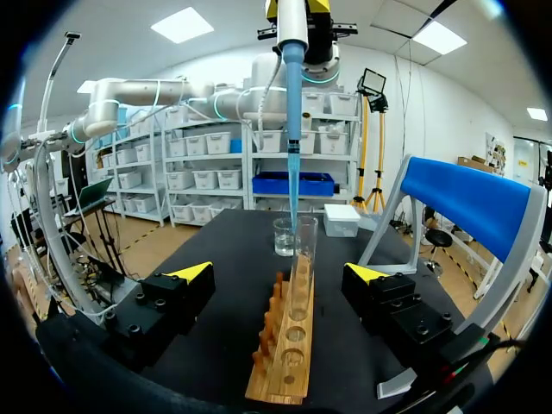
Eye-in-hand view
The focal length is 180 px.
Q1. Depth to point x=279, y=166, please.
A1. 237 cm.

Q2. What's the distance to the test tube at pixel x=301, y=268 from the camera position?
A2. 16 cm.

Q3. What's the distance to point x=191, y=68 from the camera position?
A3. 206 cm.

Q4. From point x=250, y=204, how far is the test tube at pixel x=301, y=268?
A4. 189 cm.

